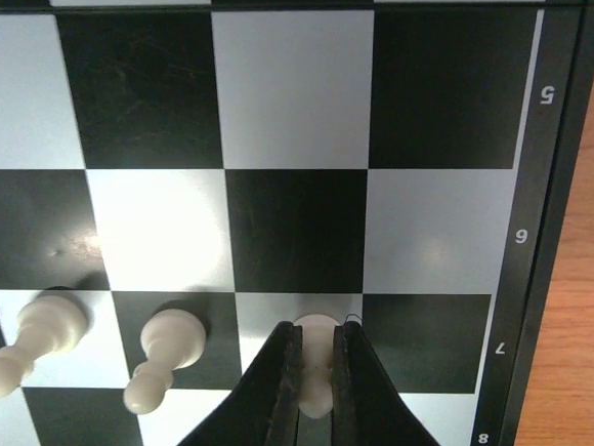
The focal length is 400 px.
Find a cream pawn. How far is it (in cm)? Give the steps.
Location: (315, 323)
Opposite edges: (308, 416), (317, 314)
Size in pixels = √((317 − 308)² + (416 − 314)²) = 102 px
Real size ≈ 2.3 cm
Distance from the camera = focal length × real size / size in pixels = 400 × 2.3 / 102 = 9.0 cm
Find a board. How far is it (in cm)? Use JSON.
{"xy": [557, 212], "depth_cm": 9.1}
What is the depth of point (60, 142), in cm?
8.8
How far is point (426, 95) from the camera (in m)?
0.082
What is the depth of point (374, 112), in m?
0.084
